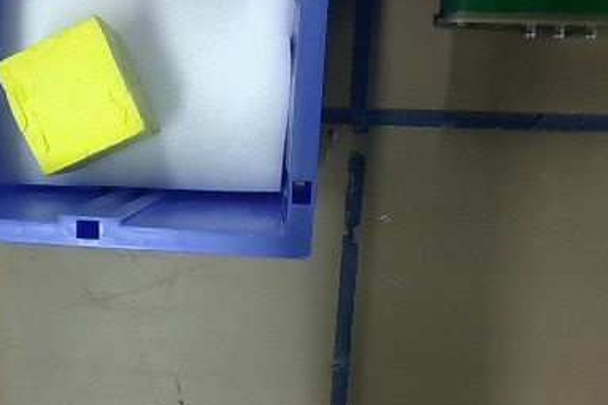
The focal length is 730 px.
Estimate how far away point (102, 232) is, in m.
0.327
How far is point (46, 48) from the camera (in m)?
0.361
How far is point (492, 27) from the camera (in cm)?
37.8
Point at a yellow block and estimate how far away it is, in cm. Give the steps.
Location: (73, 94)
Edges: (49, 35), (100, 156)
Apparent size = √((100 - 49)² + (156 - 35)²) = 131 px
True size ≈ 6.4 cm
Distance from the camera = focal length × true size / apparent size = 730 × 6.4 / 131 = 35.7 cm
